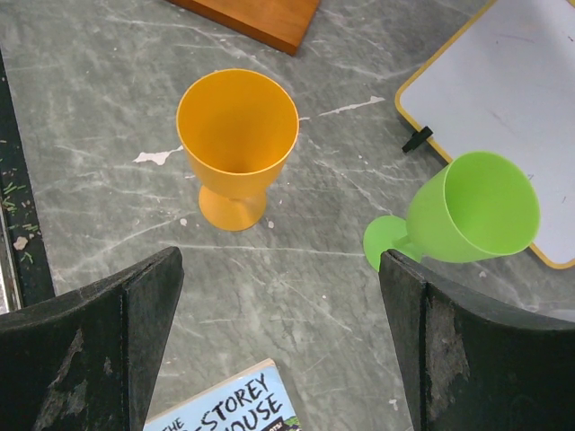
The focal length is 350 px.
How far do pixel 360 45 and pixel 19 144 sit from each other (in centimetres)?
44.0

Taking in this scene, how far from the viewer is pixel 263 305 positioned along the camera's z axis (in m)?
0.369

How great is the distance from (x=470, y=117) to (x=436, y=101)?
0.148ft

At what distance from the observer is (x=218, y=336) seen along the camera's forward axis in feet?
1.155

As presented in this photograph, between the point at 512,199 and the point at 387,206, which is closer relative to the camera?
the point at 512,199

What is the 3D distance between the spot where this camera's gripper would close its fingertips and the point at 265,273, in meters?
0.236

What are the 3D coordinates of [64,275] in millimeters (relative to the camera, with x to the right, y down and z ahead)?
(-225, 61, 341)

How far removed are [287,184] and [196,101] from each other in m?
0.178

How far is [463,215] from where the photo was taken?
0.331 m

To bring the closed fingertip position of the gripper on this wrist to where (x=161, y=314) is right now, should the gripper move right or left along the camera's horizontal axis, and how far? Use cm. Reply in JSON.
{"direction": "left", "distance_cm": 4.3}

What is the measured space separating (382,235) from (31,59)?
451 millimetres

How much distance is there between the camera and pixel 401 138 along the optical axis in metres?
0.464

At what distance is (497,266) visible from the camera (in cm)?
43.7

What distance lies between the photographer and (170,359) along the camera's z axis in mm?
338

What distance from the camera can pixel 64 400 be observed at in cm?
7.1

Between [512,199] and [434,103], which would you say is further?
[434,103]

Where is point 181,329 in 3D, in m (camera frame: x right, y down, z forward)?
(-0.111, 0.115, 0.348)

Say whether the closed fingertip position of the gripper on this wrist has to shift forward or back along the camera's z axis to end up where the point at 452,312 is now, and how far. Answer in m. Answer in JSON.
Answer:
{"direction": "back", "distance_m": 0.063}

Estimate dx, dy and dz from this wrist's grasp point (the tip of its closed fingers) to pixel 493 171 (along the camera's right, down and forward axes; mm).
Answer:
(166, -51, 136)

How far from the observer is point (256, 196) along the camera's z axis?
396 mm

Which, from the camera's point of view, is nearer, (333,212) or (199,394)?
(199,394)

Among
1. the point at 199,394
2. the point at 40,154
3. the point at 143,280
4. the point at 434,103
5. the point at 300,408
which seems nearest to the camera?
the point at 143,280

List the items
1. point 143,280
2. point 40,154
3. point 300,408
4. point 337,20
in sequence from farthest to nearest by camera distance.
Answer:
1. point 337,20
2. point 40,154
3. point 300,408
4. point 143,280

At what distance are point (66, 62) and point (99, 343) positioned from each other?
0.441 m

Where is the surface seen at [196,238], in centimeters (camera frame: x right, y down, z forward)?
(-10.4, 2.7, 37.5)

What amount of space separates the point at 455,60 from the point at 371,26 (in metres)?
0.151

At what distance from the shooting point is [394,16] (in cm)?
52.6
